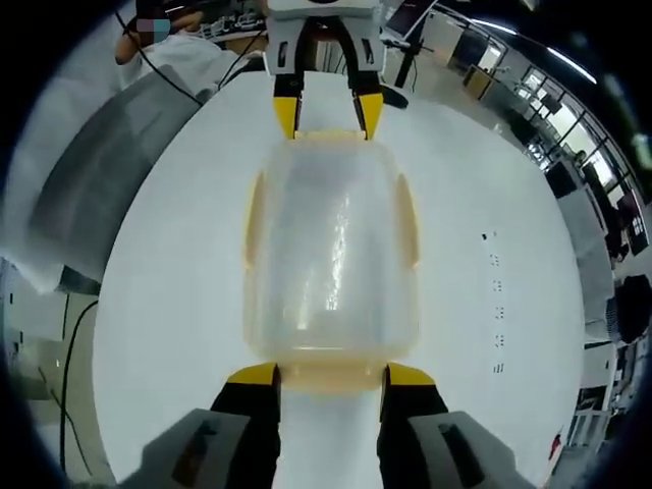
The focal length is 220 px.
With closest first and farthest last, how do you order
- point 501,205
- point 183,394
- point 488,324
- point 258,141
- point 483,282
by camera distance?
1. point 183,394
2. point 488,324
3. point 483,282
4. point 258,141
5. point 501,205

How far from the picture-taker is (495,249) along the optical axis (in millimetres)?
280

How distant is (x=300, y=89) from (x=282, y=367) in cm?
20.9

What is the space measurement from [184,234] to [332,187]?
19.4 cm

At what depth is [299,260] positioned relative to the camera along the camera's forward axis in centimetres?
19.5

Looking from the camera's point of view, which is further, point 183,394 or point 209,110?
point 209,110

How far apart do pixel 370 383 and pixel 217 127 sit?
445mm

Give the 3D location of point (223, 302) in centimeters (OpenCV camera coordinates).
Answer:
(-11.2, 4.6, 20.9)

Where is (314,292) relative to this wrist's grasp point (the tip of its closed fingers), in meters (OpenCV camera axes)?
(-0.023, -0.026, 0.055)

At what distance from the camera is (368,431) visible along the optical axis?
17.5 cm

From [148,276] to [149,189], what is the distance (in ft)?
0.515

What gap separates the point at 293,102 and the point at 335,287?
168 millimetres

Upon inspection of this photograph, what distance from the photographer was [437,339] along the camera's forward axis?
21.9 cm

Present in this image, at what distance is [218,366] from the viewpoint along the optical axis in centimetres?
18.4

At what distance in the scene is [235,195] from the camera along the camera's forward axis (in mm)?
258

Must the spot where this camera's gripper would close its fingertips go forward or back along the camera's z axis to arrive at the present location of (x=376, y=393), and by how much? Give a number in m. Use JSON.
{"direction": "forward", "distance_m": 0.064}

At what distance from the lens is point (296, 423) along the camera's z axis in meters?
0.172

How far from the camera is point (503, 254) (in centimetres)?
28.0

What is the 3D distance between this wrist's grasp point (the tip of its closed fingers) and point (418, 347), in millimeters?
135

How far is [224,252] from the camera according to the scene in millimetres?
229

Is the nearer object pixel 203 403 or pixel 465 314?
pixel 203 403

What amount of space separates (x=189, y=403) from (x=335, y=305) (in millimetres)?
201

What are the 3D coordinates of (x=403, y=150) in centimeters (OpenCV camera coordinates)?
(13.7, -19.6, 33.1)

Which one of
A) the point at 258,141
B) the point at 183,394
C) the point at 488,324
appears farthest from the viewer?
the point at 258,141

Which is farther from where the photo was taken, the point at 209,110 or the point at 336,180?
the point at 209,110

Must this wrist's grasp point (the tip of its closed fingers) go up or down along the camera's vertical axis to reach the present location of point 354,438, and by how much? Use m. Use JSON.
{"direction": "down", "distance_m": 0.138}

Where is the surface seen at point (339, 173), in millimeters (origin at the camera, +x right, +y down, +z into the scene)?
(13, -89, 210)
